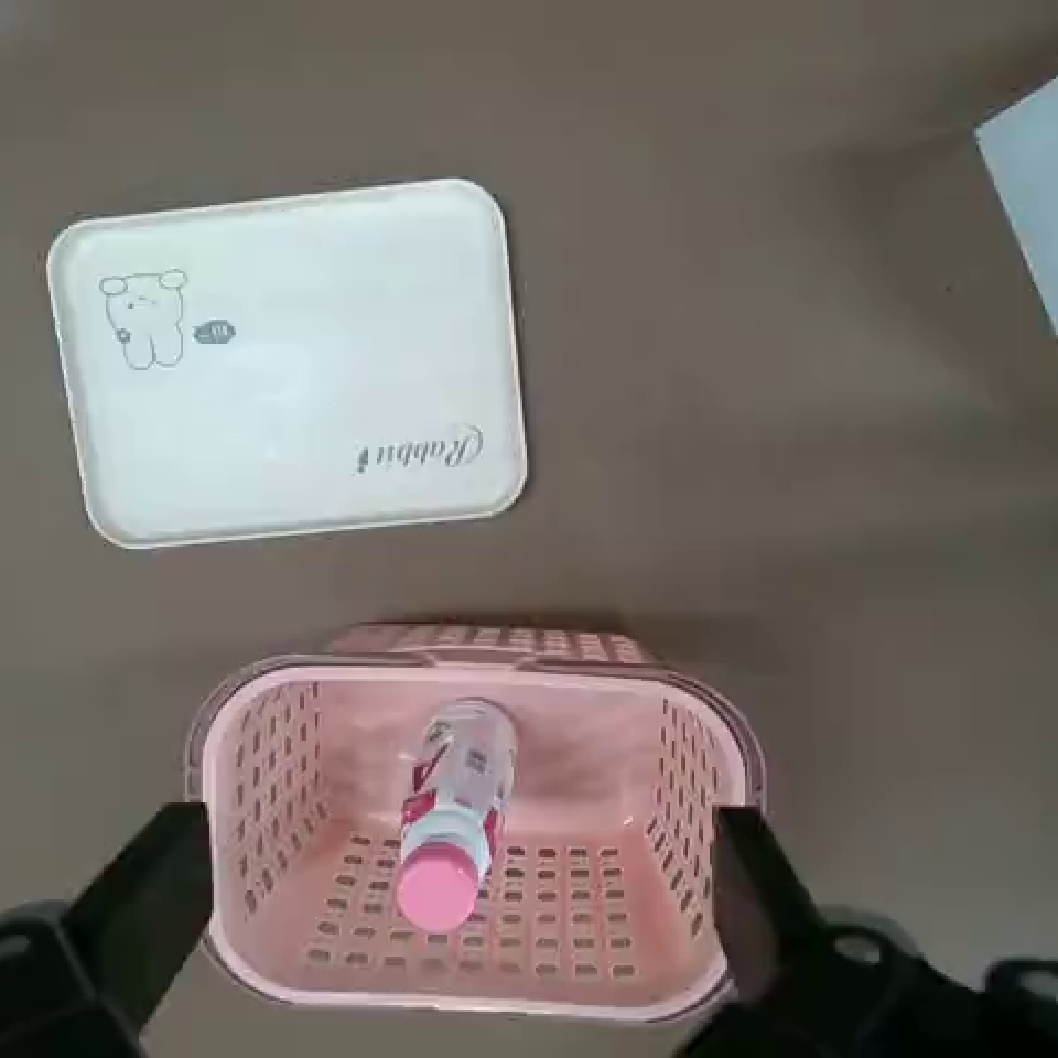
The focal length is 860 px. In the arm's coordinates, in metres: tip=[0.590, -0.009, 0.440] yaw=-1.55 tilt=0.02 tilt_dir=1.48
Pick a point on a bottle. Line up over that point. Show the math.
Bottle: pixel (448, 818)
Spot straight below the gripper: (527, 535)
Gap right in the image ≈ -0.037 m
Gap up in the image ≈ -0.126 m
Image right, in the arm's axes = (cos(yaw), sin(yaw)) = (cos(-1.55), sin(-1.55)) = (0.021, -1.000)
Image up, in the arm's axes = (-sin(yaw), cos(yaw)) = (1.000, 0.021)
Move = gap right × image right + gap up × image up = -0.037 × (0.021, -1.000) + (-0.126) × (1.000, 0.021) = (-0.127, 0.034) m
Goal = tip + move = (0.590, -0.009) + (-0.127, 0.034) = (0.463, 0.025) m
Distance to move = √((-0.127)² + 0.034²) = 0.131 m
Already lined up (within 0.02 m)? 0.131 ≥ 0.02, so no
